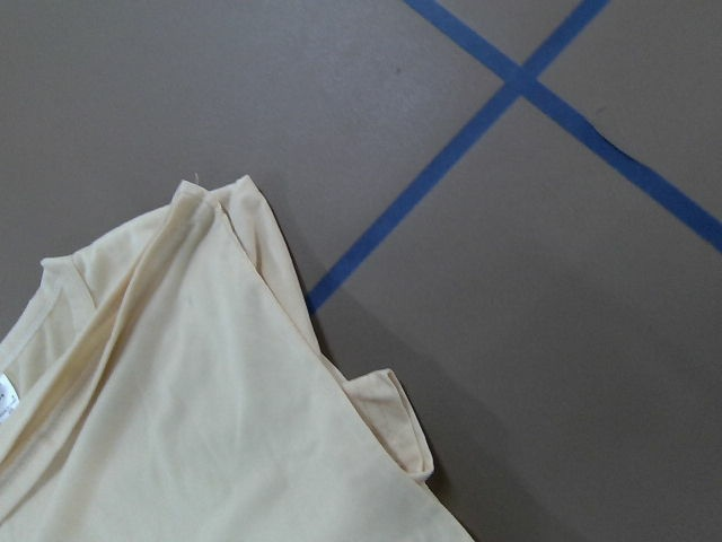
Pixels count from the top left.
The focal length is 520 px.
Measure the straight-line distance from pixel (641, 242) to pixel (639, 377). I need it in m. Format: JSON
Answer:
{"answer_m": 0.055}
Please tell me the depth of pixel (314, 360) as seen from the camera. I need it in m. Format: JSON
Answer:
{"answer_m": 0.243}
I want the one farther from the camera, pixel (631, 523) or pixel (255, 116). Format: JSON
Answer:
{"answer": "pixel (255, 116)"}
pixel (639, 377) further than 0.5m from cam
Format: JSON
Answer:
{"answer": false}
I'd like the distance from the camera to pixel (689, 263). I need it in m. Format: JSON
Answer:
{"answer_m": 0.209}
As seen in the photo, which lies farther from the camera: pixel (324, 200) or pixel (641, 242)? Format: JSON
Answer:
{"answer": "pixel (324, 200)"}
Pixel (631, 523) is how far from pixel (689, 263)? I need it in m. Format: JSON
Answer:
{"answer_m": 0.106}
